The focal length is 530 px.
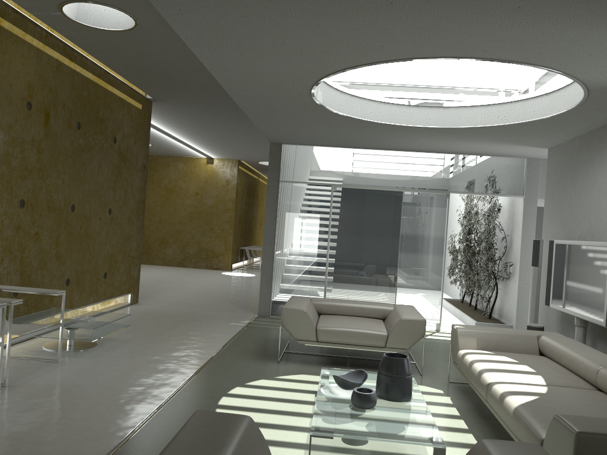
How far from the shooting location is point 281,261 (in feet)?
26.8

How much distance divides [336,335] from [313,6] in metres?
3.30

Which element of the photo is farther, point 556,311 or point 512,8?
point 556,311

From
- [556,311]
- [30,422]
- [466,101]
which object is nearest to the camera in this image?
[30,422]

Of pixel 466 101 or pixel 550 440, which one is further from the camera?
pixel 466 101

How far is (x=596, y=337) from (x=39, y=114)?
6.23 meters

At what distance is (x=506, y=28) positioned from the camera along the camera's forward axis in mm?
3198

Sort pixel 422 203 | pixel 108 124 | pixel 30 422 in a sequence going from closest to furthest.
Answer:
pixel 30 422, pixel 108 124, pixel 422 203

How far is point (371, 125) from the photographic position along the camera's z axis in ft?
20.9

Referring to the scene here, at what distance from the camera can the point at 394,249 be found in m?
8.00

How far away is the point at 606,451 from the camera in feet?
7.69

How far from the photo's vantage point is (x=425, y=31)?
3333mm

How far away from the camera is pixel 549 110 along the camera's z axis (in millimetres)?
5276

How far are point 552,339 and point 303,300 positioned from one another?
8.60 feet

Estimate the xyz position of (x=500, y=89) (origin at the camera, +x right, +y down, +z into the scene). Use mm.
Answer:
(2032, -1425, 5437)

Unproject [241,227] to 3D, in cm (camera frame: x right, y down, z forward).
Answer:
(-197, 1, 1670)

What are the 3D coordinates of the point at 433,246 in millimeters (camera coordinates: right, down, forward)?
(1959, 282, 7952)

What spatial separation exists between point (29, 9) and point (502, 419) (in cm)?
535

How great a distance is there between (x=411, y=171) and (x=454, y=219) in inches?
209

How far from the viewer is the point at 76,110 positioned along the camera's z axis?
6283 millimetres

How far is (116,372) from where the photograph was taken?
4.69 metres

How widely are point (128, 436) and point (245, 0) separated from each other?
278 cm

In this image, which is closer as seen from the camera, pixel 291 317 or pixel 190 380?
pixel 190 380
